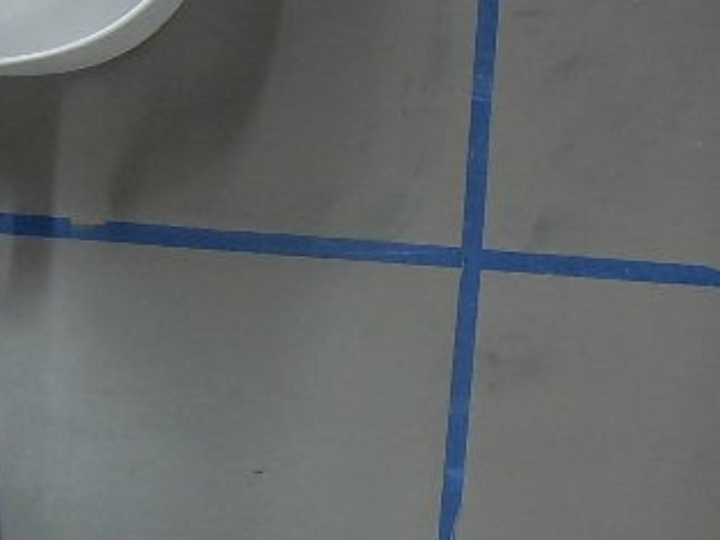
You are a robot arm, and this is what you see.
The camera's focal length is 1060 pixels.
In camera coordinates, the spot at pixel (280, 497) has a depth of 50.9 centimetres.
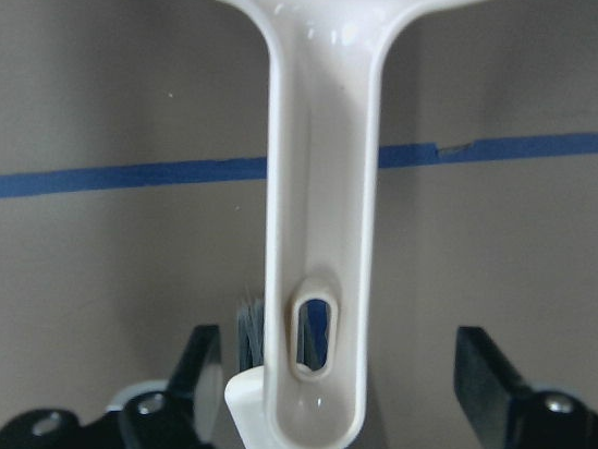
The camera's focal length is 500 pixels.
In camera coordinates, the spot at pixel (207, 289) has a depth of 22.9 centimetres.
